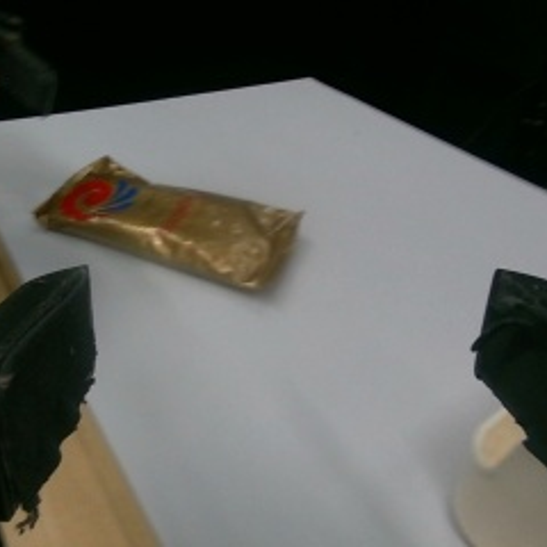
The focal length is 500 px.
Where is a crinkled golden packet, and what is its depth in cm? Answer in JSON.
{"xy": [217, 235], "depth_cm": 36.2}
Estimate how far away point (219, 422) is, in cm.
26.7
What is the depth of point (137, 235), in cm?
36.4
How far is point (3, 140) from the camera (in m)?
0.507
